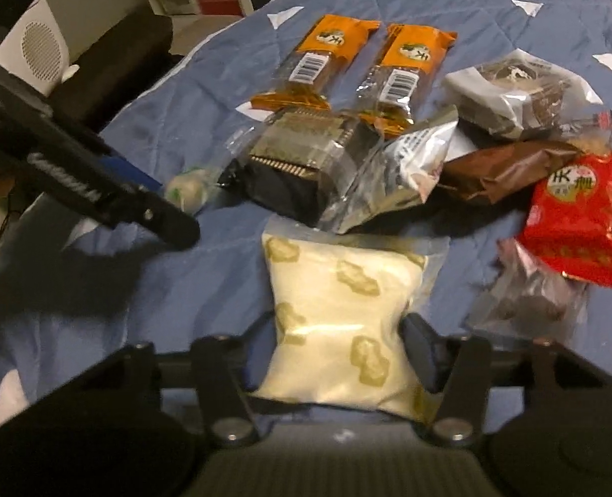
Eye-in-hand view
| line length the red packet near <576, 216> to point <423, 233> | 7.9 cm |
| line length the cream pouch near <344, 321> to point <432, 41> | 21.8 cm |
| line length point <387, 395> to point <519, 374> | 5.5 cm |
| line length point <60, 336> to point <174, 32> | 131.3 cm |
| distance camera to the red packet near <576, 216> | 13.6 cm |
| measured depth of the cream pouch near <344, 321> | 13.2 cm |
